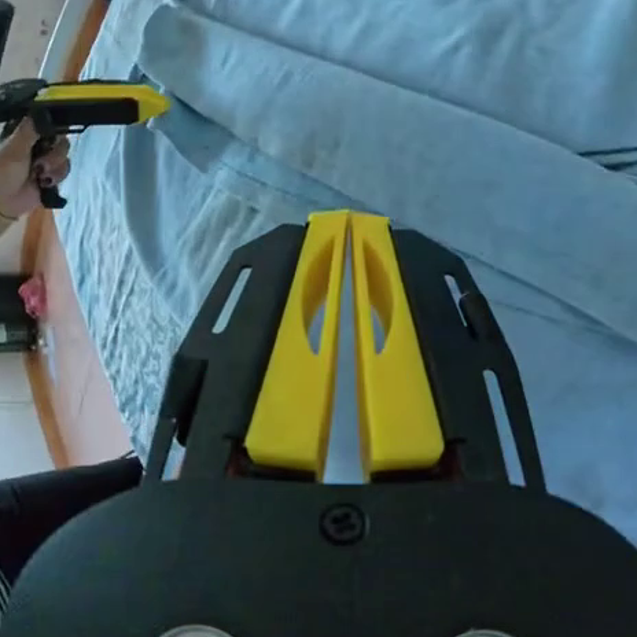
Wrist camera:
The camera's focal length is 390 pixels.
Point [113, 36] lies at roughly 631 millimetres from the camera.
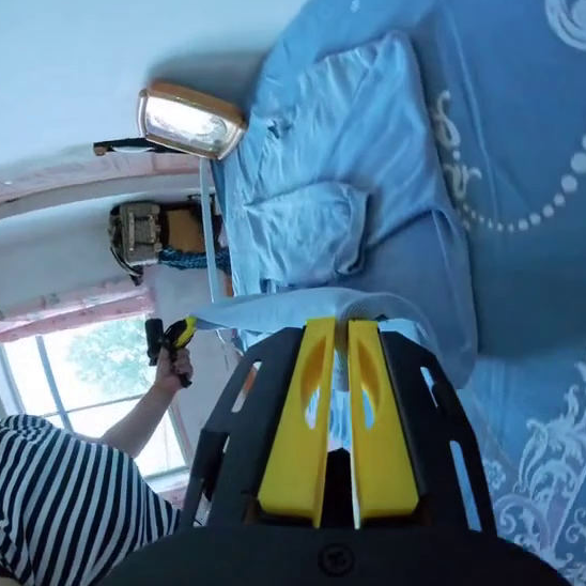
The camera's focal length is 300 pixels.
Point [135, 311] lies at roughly 3493 millimetres from the camera.
